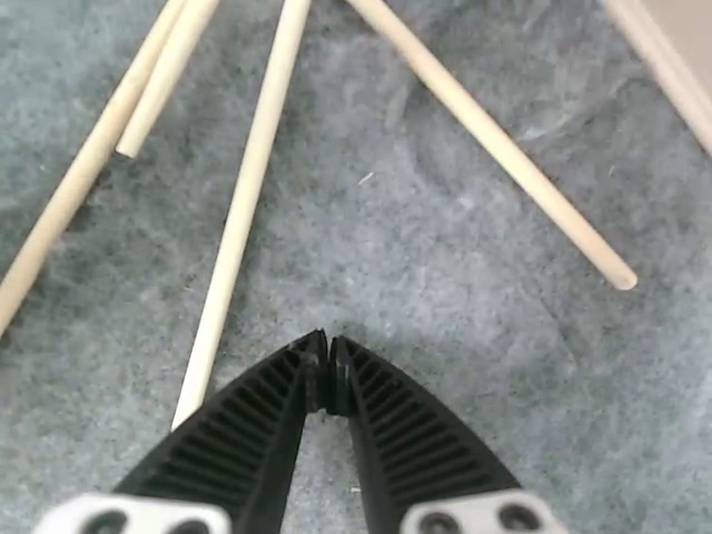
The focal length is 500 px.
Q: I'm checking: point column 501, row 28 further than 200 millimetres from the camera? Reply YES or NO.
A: NO
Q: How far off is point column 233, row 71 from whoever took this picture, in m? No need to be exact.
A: Depth: 0.12 metres.
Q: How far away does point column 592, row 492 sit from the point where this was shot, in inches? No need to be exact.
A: 5 inches from the camera.
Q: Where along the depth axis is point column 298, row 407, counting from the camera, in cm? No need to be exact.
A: 10 centimetres from the camera.
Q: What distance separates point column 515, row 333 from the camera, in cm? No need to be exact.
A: Close to 13 centimetres.
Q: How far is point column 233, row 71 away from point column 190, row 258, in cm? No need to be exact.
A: Best guess: 5 centimetres.
